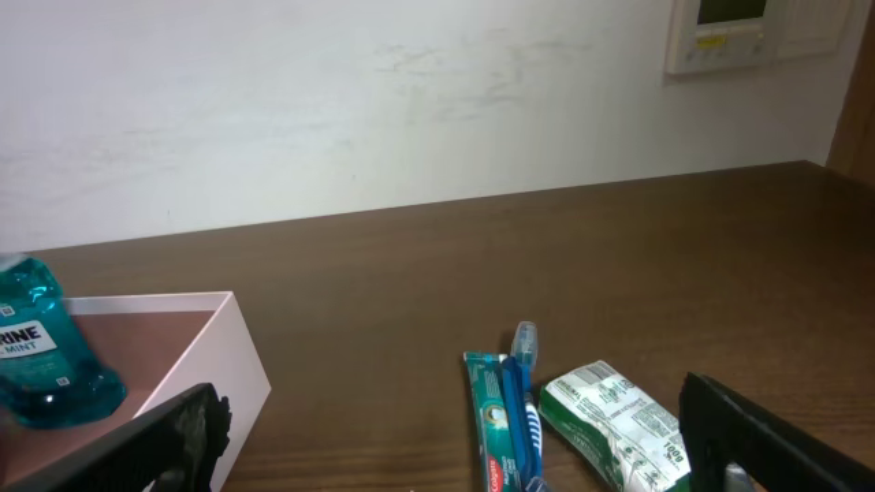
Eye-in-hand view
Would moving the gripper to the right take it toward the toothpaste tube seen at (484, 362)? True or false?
true

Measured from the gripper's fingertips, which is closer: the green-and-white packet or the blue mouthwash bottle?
the green-and-white packet

